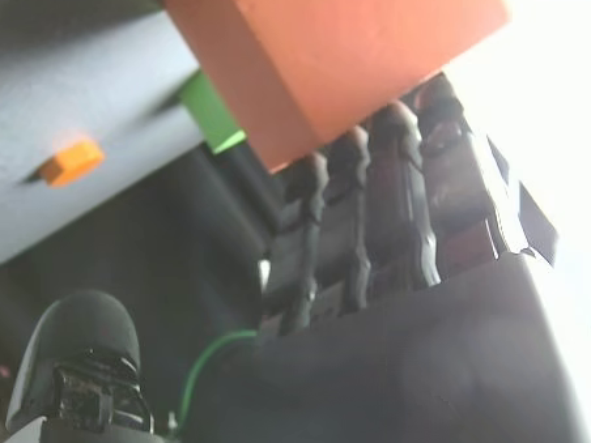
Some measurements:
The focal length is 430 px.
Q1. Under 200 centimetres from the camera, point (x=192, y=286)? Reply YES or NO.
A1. YES.

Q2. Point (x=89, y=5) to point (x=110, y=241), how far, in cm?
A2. Around 66.2 centimetres, point to point.

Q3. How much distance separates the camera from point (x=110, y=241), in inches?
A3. Close to 31.3 inches.

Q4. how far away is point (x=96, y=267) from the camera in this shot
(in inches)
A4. Looks like 30.9 inches.

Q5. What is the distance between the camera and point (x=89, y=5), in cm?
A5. It's roughly 19.6 centimetres from the lens.

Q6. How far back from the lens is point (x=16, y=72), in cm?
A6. 20.9 centimetres or so.

